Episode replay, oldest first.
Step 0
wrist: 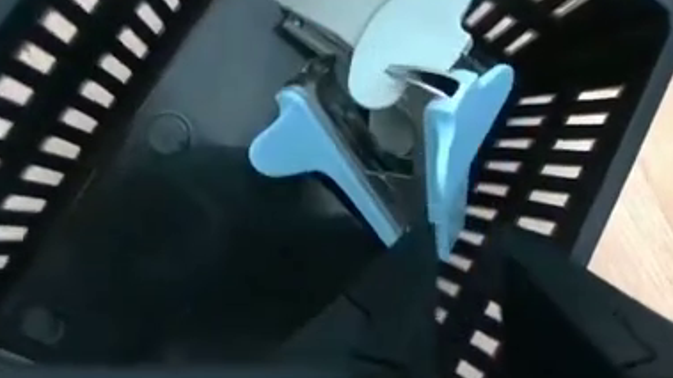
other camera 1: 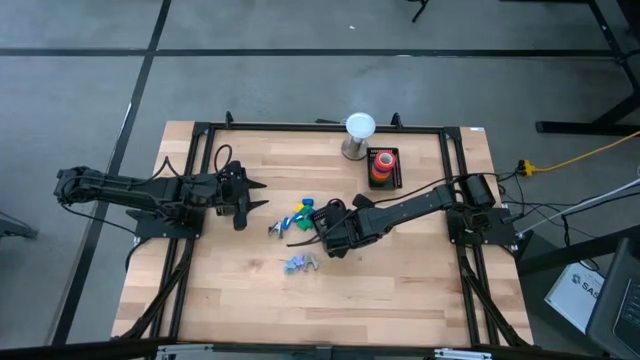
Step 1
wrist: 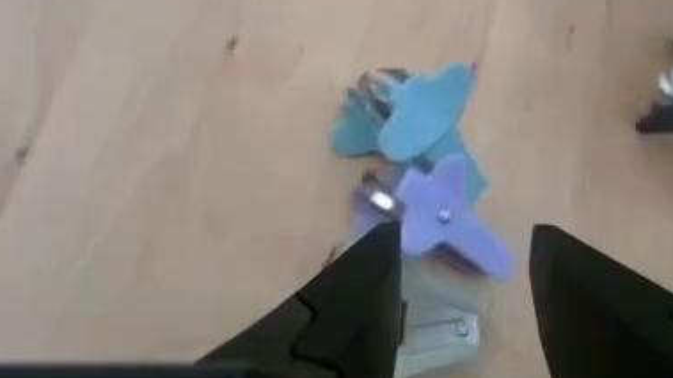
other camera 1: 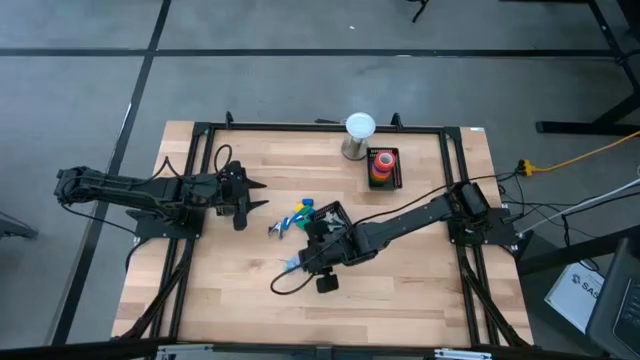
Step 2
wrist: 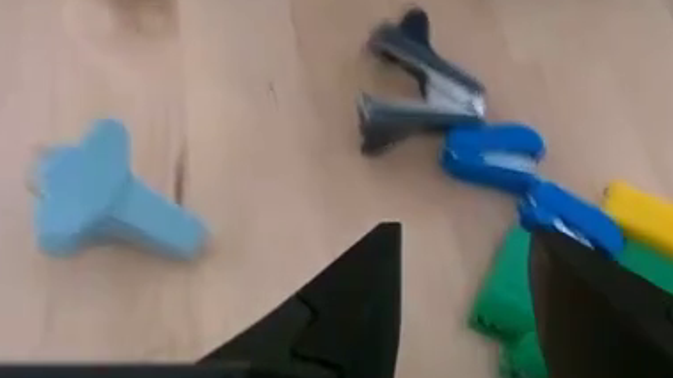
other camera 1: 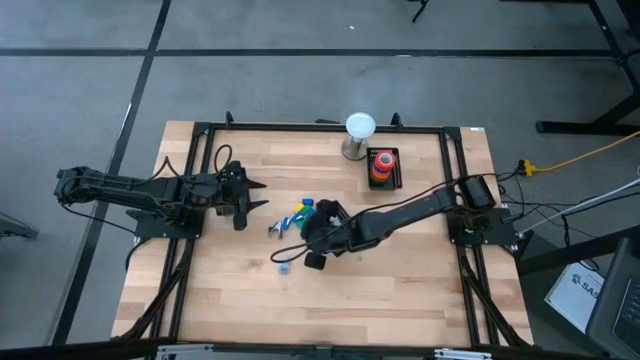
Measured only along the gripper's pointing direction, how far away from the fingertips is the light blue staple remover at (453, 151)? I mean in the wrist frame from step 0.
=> Approx. 1.5 centimetres.
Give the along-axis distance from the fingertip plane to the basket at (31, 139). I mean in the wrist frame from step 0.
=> 0.9 centimetres ahead.
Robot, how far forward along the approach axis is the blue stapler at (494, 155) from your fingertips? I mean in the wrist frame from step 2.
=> The blue stapler at (494, 155): 11.3 centimetres.
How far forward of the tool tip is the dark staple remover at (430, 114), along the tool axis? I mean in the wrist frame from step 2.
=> Something like 11.6 centimetres.
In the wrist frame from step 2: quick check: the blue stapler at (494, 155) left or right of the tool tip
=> Right, as far as I can tell.
